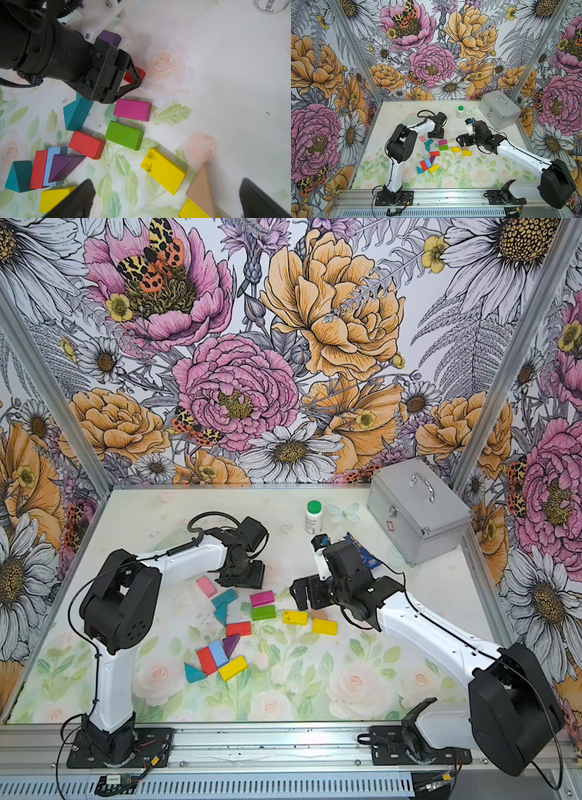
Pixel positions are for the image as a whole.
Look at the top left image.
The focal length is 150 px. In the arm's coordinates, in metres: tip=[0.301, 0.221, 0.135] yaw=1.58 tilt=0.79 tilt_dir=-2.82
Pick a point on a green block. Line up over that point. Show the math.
Green block: at (123, 134)
Going straight down, the gripper lands at: (193, 164)
Gap right in the image ≈ -0.105 m
Gap up in the image ≈ 0.039 m
Image right, in the arm's axes = (cos(yaw), sin(yaw)) = (cos(1.58), sin(1.58)) = (-0.009, 1.000)
Image up, in the arm's axes = (-sin(yaw), cos(yaw)) = (-1.000, -0.009)
Move = gap right × image right + gap up × image up = -0.105 × (-0.009, 1.000) + 0.039 × (-1.000, -0.009) = (-0.038, -0.105) m
Goal = tip + move = (0.301, 0.221) + (-0.038, -0.105) = (0.263, 0.116) m
Distance to move = √((-0.038)² + (-0.105)²) = 0.112 m
Already lined up (within 0.02 m)? 0.112 ≥ 0.02, so no
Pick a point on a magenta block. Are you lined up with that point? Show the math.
Magenta block: at (132, 110)
Going straight down, the gripper lands at: (193, 164)
Gap right in the image ≈ -0.093 m
Gap up in the image ≈ 0.075 m
Image right, in the arm's axes = (cos(yaw), sin(yaw)) = (cos(1.58), sin(1.58)) = (-0.009, 1.000)
Image up, in the arm's axes = (-sin(yaw), cos(yaw)) = (-1.000, -0.009)
Move = gap right × image right + gap up × image up = -0.093 × (-0.009, 1.000) + 0.075 × (-1.000, -0.009) = (-0.074, -0.094) m
Goal = tip + move = (0.301, 0.221) + (-0.074, -0.094) = (0.227, 0.127) m
Distance to move = √((-0.074)² + (-0.094)²) = 0.120 m
Lined up (within 0.02 m)? 0.120 ≥ 0.02, so no
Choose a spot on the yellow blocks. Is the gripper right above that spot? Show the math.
Yellow blocks: at (163, 171)
Going straight down, the gripper lands at: (193, 164)
Gap right in the image ≈ -0.038 m
Gap up in the image ≈ -0.008 m
Image right, in the arm's axes = (cos(yaw), sin(yaw)) = (cos(1.58), sin(1.58)) = (-0.009, 1.000)
Image up, in the arm's axes = (-sin(yaw), cos(yaw)) = (-1.000, -0.009)
Move = gap right × image right + gap up × image up = -0.038 × (-0.009, 1.000) + (-0.008) × (-1.000, -0.009) = (0.008, -0.038) m
Goal = tip + move = (0.301, 0.221) + (0.008, -0.038) = (0.309, 0.183) m
Distance to move = √(0.008² + (-0.038)²) = 0.039 m
Lined up (within 0.02 m)? 0.039 ≥ 0.02, so no
